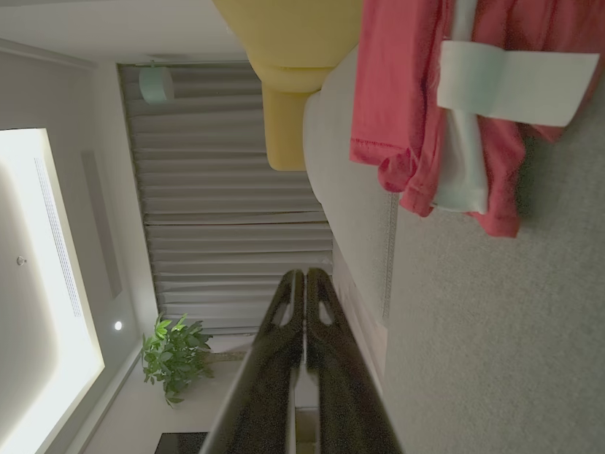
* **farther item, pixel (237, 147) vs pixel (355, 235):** pixel (237, 147)
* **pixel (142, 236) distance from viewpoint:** 3.8 m
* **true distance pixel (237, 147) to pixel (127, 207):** 1.3 m
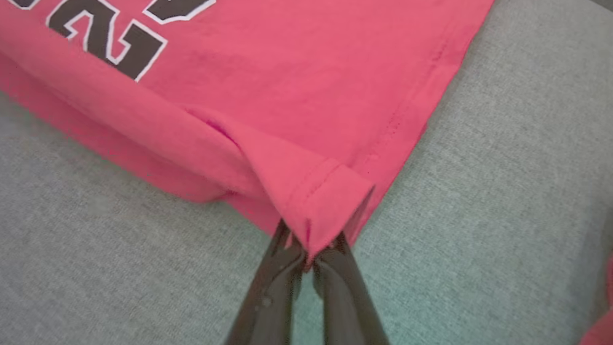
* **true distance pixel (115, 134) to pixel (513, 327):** 0.2 m
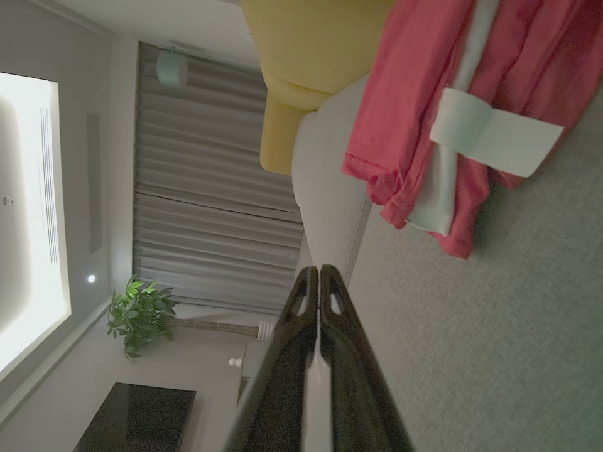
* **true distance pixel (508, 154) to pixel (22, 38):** 3.2 m
